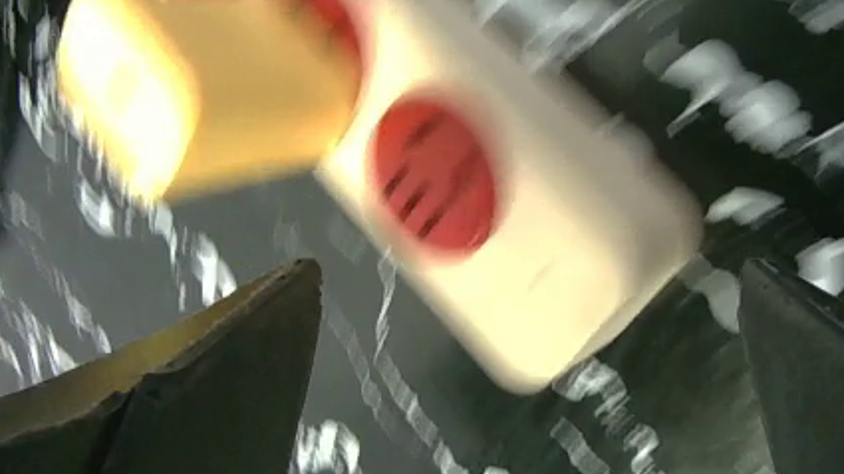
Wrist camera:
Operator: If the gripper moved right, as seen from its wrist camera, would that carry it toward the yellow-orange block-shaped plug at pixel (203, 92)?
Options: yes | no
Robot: no
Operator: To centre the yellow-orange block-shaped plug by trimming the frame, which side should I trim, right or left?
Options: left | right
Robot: right
